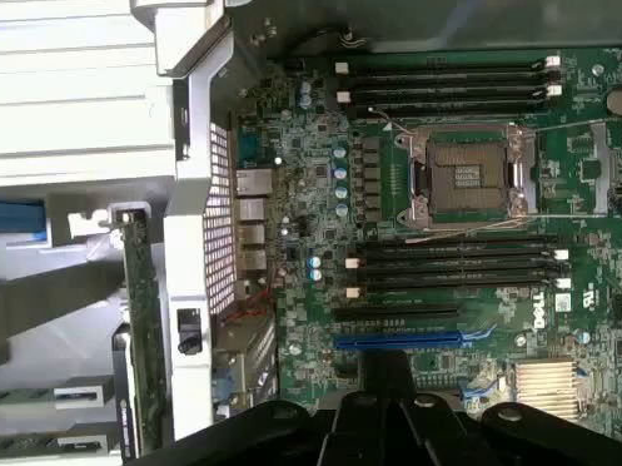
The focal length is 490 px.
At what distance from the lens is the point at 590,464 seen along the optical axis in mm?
82

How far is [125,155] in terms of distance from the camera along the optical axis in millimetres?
391

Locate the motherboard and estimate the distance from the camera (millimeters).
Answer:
[586, 322], 348 millimeters

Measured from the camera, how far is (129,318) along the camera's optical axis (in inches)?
12.23

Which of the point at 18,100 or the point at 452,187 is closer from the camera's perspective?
the point at 452,187

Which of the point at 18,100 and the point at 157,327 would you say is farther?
the point at 18,100

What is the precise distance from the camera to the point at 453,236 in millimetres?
349

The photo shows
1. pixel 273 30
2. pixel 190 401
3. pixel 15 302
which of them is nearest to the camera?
pixel 190 401

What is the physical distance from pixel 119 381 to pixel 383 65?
27.4 cm

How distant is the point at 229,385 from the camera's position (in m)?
0.25

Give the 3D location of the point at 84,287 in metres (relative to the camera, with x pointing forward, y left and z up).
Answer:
(0.355, 0.157, -0.038)

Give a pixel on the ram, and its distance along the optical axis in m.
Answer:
(134, 335), 0.311 m

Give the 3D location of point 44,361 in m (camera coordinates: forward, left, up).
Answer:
(0.392, 0.203, -0.098)

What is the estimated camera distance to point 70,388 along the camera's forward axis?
0.37 metres

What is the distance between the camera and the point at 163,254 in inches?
15.14

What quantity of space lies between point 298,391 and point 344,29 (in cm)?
25.5

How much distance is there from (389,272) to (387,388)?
238 mm

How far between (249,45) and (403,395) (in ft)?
0.68

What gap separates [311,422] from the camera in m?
0.10
